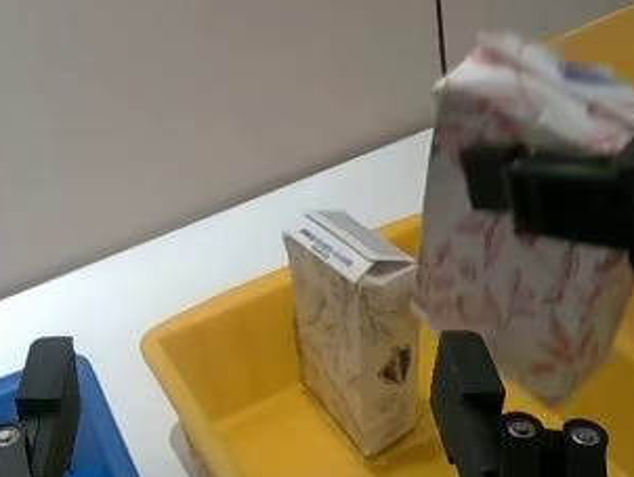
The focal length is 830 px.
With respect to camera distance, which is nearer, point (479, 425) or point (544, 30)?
point (479, 425)

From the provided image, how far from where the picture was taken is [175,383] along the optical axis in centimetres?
38.7

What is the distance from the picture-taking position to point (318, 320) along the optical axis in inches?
16.39

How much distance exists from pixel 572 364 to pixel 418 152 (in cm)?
48.0

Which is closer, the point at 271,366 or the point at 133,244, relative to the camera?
the point at 271,366

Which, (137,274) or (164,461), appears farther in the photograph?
(137,274)

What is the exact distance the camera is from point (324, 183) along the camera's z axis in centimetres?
68.6

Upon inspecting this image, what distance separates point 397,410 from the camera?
415mm

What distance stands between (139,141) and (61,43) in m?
0.095

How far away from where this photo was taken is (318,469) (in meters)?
0.419

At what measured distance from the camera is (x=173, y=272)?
1.929 feet

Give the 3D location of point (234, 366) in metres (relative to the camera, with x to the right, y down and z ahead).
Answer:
(-0.045, 0.070, 0.445)

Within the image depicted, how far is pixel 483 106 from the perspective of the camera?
222 millimetres

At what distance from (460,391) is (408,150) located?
56.9cm

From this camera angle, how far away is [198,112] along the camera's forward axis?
0.626 meters

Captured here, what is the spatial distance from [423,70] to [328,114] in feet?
0.329

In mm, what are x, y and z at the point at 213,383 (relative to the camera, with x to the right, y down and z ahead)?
(-57, 78, 442)

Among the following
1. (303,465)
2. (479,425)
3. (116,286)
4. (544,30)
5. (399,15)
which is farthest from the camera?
(544,30)

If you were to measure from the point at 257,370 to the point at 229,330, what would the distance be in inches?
1.32

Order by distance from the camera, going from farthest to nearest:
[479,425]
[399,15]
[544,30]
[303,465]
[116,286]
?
[544,30]
[399,15]
[116,286]
[303,465]
[479,425]

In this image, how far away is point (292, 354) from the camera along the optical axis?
0.463 meters

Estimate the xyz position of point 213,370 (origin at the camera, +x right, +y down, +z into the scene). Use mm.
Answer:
(-56, 71, 439)

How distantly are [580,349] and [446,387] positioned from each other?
0.087 meters
